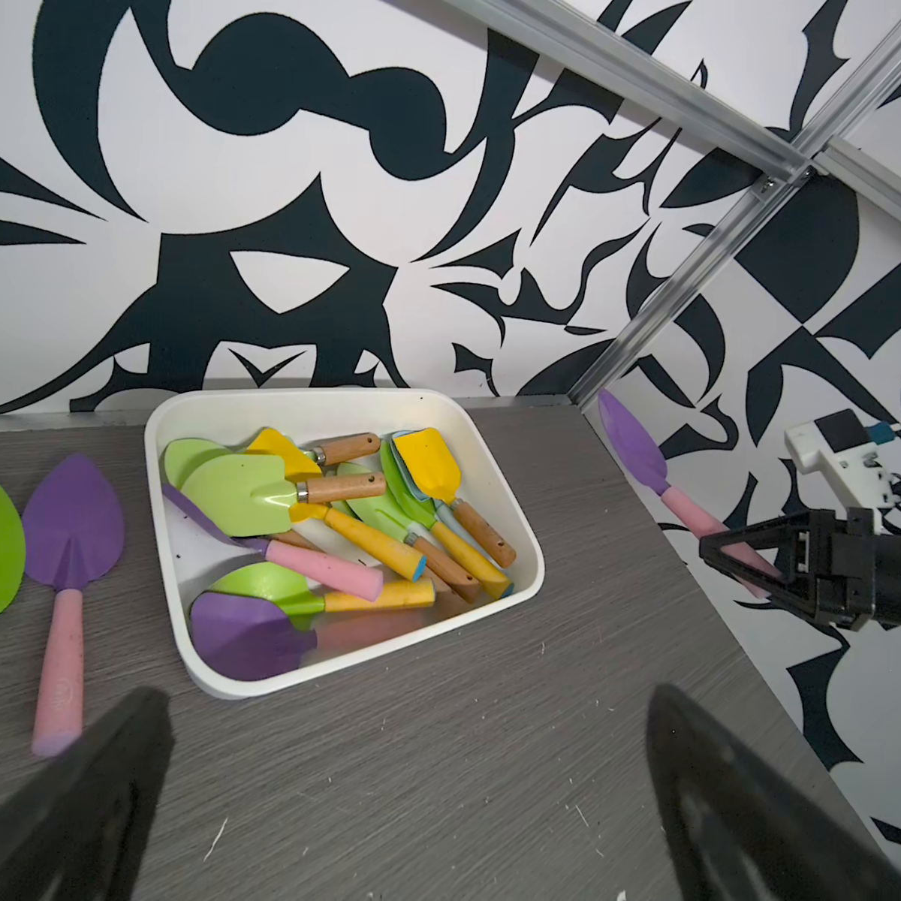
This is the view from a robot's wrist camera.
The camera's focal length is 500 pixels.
How far are the fingers' ends from the box at (522, 593), in inches? Leave out the unit. -> 16.2
